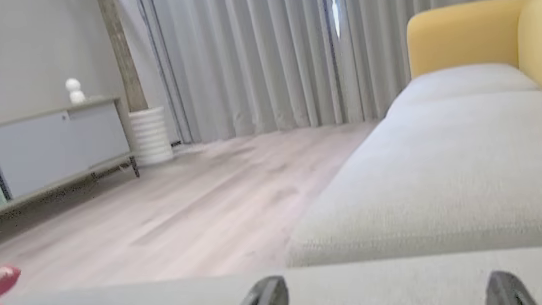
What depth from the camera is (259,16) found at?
3959mm

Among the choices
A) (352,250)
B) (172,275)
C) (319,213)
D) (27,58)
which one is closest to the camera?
(352,250)

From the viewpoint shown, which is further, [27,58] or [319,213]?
[27,58]

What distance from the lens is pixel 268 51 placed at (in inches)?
156.95

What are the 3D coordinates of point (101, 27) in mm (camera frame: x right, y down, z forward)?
(-1094, -802, 3802)

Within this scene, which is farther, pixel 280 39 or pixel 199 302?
pixel 280 39

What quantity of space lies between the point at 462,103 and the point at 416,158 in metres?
0.59

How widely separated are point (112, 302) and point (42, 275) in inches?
60.67

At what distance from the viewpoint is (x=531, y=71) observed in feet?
6.49

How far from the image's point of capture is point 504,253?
0.42m

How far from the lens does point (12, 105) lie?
303.0 cm

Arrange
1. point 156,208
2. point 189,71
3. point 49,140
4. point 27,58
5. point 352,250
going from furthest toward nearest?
point 189,71
point 27,58
point 49,140
point 156,208
point 352,250

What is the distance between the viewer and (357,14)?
3702 mm

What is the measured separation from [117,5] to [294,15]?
1195 millimetres

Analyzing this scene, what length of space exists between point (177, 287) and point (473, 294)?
294 mm

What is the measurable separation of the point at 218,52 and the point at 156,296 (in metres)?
3.74

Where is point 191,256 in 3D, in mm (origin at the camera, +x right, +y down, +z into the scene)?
(-266, 353, 1720)

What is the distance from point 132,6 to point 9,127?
1.90 meters

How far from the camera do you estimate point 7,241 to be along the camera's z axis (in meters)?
2.43

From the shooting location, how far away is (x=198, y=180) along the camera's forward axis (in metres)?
2.86

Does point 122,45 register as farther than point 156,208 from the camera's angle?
Yes

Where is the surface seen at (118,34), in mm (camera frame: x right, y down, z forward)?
(-932, -719, 3584)

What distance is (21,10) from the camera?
10.560ft
